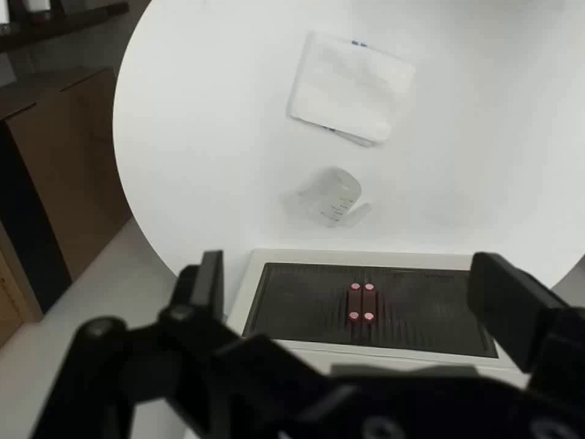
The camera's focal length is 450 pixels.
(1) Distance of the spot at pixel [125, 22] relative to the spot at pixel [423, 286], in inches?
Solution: 45.9in.
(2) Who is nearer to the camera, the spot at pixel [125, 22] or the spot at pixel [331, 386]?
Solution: The spot at pixel [331, 386].
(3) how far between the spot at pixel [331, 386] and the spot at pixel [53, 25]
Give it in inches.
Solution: 48.2in.
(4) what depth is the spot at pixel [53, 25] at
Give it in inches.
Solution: 40.9in.
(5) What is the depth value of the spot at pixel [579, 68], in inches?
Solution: 27.0in.
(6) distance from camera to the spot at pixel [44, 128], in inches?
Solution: 45.9in.
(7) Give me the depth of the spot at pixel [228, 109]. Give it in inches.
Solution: 31.5in.
